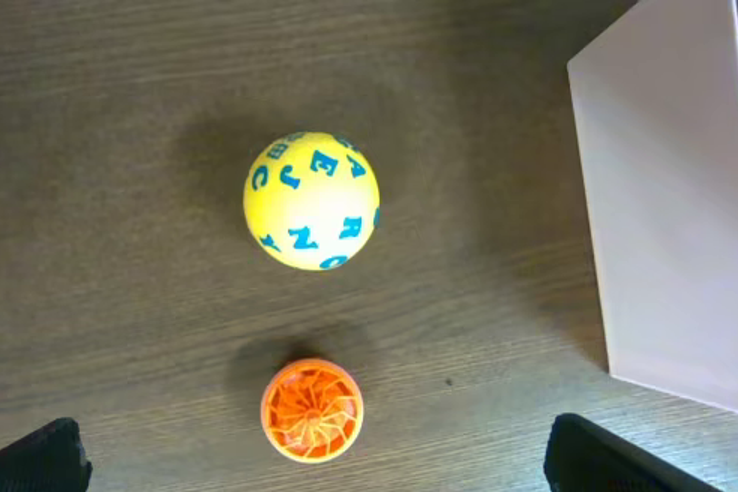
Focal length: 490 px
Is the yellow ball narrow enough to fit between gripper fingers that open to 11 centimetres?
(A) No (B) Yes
(B) Yes
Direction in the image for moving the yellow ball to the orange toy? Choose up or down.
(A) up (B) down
(B) down
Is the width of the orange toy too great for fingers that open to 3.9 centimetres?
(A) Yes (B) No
(A) Yes
